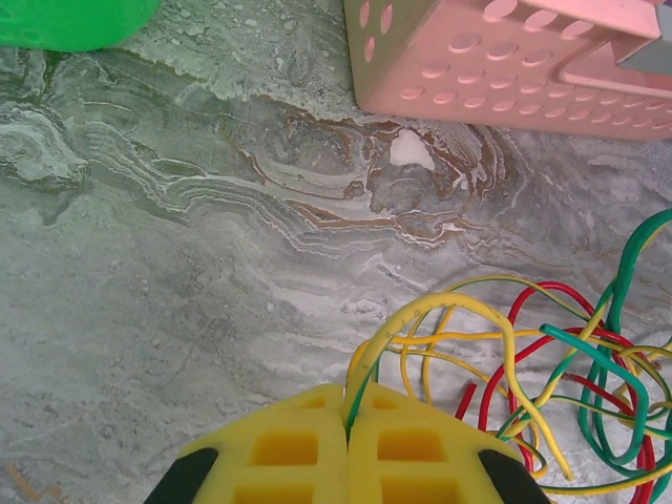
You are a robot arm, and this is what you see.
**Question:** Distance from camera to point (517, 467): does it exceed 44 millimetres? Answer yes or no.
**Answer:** Yes

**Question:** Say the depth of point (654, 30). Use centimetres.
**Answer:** 11.1

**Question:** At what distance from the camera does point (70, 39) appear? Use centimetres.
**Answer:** 12.0

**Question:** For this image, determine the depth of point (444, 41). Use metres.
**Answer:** 0.121

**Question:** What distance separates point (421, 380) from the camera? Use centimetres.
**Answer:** 15.7

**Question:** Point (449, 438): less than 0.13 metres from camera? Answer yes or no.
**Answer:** Yes

